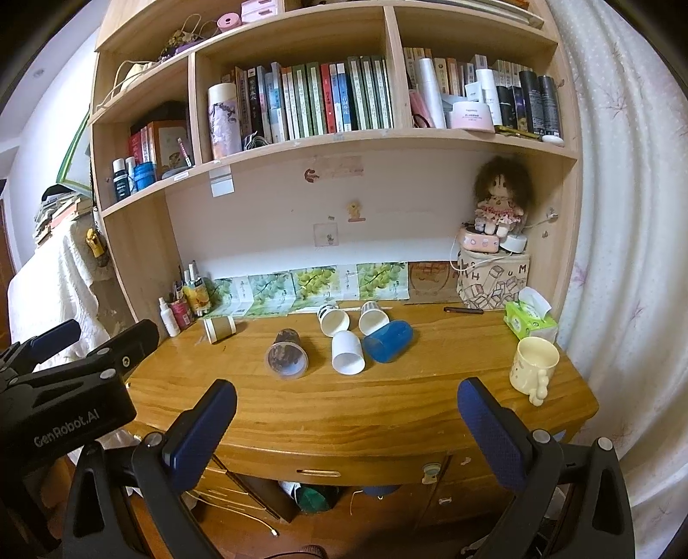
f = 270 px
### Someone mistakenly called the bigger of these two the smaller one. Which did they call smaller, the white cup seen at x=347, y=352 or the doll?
The doll

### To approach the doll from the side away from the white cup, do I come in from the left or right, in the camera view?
Right

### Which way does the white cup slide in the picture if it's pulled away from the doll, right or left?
Left

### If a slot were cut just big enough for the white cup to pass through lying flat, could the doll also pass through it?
No

